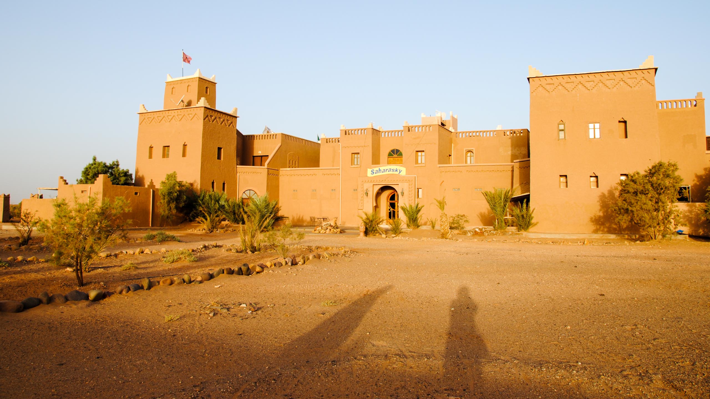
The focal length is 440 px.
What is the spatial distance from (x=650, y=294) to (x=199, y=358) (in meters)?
6.48

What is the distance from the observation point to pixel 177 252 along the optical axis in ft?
35.0

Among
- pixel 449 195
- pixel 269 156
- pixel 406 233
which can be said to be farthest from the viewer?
pixel 269 156

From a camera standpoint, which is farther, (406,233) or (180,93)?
(180,93)

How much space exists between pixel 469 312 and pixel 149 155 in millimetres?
24547

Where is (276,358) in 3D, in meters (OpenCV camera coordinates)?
(-0.75, 1.53, 4.20)

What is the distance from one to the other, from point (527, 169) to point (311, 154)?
16.0m

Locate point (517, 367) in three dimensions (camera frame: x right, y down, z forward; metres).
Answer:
(1.44, 1.48, 3.85)

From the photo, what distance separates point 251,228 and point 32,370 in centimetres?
854

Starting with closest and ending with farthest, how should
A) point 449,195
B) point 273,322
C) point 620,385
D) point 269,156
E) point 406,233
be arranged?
point 620,385 < point 273,322 < point 406,233 < point 449,195 < point 269,156

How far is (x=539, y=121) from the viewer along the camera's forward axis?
63.4ft

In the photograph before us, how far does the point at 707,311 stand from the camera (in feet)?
18.2

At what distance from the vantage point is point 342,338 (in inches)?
189

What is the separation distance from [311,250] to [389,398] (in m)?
9.62

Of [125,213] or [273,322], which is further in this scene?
[125,213]

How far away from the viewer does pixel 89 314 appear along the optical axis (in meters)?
5.60

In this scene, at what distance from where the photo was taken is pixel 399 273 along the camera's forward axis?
29.4ft

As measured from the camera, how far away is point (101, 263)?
10.1 meters

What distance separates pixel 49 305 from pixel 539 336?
6201mm

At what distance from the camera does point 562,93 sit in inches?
750

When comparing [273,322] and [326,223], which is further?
[326,223]

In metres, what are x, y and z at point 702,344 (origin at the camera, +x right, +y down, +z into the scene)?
(3.46, 1.44, 4.34)

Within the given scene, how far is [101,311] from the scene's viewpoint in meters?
5.77
